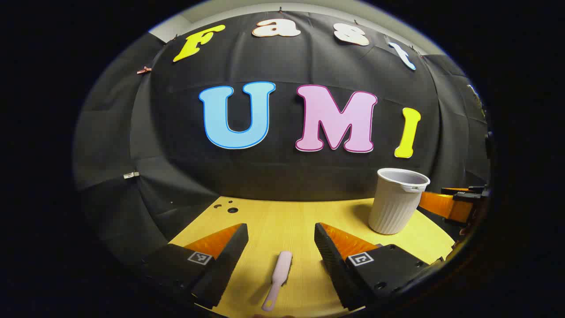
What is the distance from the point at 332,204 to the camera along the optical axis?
26.29 inches

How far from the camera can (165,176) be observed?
573 millimetres

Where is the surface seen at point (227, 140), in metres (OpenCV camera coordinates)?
(-0.228, -0.103, 0.556)

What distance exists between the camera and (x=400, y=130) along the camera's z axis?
1.609 feet

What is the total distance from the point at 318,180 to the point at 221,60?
0.793 m

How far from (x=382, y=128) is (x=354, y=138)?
0.162 m

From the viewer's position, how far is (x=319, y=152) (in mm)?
582

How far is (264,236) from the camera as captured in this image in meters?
0.448

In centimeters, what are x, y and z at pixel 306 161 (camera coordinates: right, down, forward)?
(10.4, -0.2, 60.2)

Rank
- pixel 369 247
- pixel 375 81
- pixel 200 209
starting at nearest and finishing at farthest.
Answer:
pixel 369 247 < pixel 375 81 < pixel 200 209

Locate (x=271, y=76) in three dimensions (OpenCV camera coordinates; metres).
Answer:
(-0.042, -0.394, 0.476)

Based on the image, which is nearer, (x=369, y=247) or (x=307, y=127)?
(x=369, y=247)

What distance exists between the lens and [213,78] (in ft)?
1.541

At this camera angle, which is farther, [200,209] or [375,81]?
[200,209]

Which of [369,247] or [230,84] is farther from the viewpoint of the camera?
[230,84]

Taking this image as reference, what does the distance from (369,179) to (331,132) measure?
0.343 m

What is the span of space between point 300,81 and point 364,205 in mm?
735

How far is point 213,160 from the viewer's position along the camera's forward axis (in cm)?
60.3

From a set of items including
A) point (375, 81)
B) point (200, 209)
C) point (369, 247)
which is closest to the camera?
point (369, 247)

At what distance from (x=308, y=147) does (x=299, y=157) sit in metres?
0.067

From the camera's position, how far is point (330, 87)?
0.481 metres

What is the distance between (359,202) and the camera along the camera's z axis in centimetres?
65.1

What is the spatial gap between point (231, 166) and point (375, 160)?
0.675 metres
